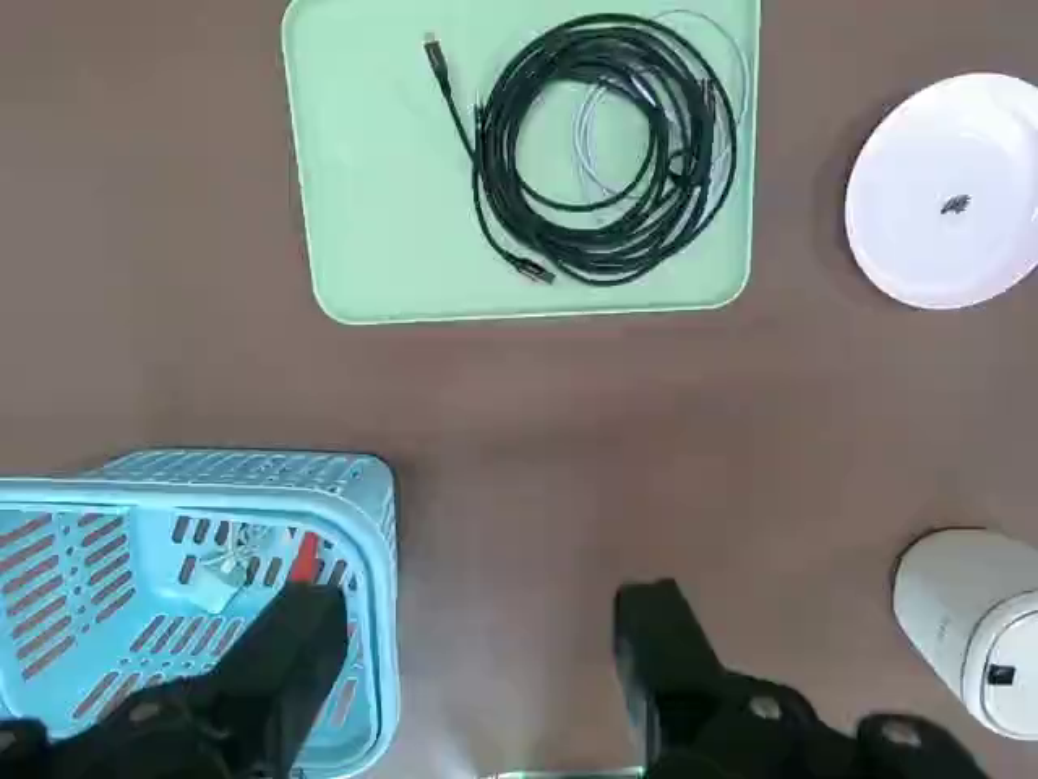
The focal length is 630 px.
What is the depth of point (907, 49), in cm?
49.8
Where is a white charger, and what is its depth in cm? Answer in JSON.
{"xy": [227, 560], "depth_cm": 60.7}
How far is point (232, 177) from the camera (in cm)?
53.3
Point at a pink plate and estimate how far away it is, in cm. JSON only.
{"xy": [949, 187], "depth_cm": 52.0}
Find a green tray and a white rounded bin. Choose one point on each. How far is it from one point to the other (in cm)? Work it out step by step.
Green tray: pixel (375, 180), depth ≈ 53.1 cm
White rounded bin: pixel (965, 625), depth ≈ 51.1 cm
Offset across the image ≈ 61.4 cm
Depth offset = 53.1 − 51.1 = 2.0 cm
Distance = √(offset across the image² + depth offset²) = √(61.4² + 2.0²) = 61.4 cm
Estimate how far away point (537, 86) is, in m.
0.50
